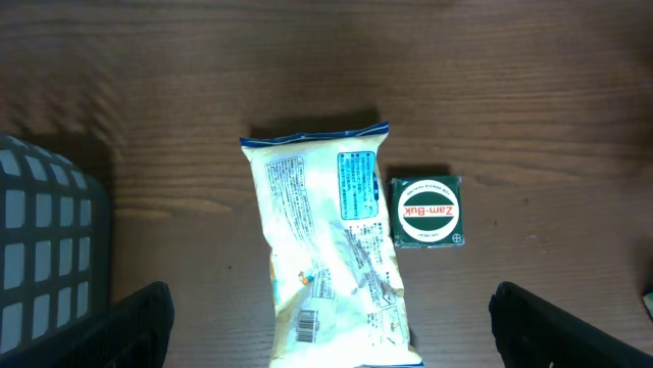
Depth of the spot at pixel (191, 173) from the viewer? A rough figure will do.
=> About 33 cm.
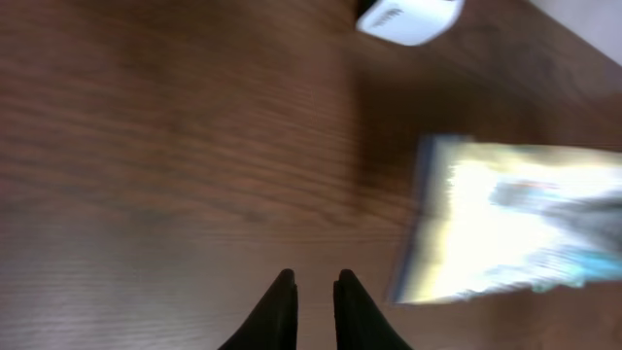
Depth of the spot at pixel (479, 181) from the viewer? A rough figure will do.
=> About 21 cm.
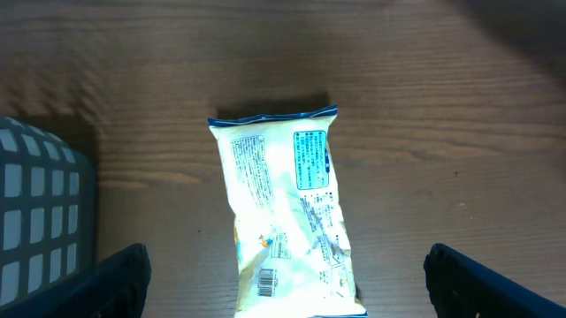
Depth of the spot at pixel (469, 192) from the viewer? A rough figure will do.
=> About 32 cm.
